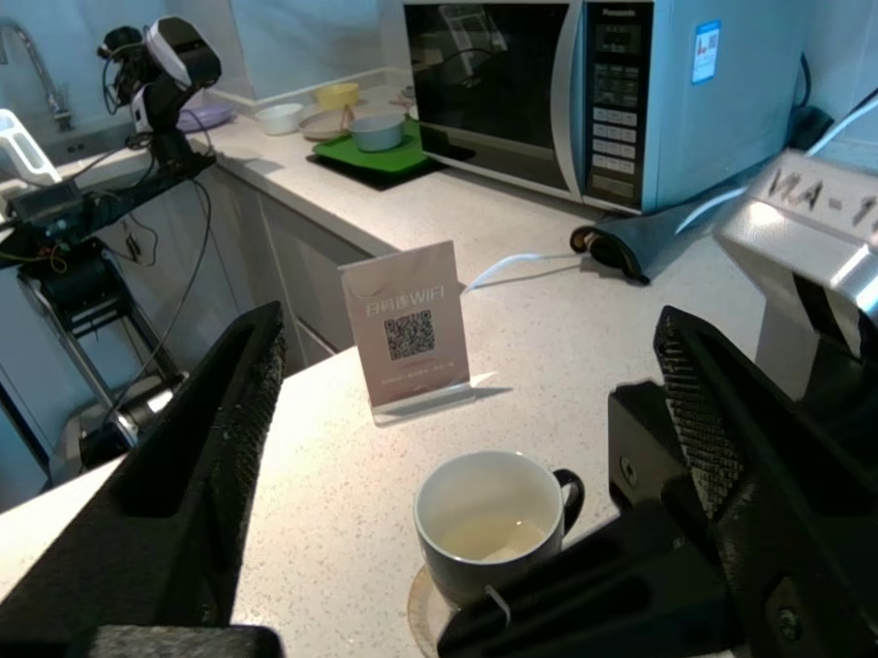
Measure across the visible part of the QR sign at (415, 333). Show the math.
Actual size ≈ 4.3 cm
Edge pixels: (387, 341), (433, 329)
Size in the image = √((433 - 387)² + (341 - 329)²) = 48 px
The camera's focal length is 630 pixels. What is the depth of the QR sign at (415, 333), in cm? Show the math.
Distance from the camera = focal length · actual size / size in the image = 630 · 4.3 / 48 = 56.4 cm
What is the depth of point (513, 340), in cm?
67.5
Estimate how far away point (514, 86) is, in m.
0.87
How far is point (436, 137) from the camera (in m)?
1.06
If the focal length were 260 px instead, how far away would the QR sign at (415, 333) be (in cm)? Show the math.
Distance from the camera = focal length · actual size / size in the image = 260 · 4.3 / 48 = 23.3 cm
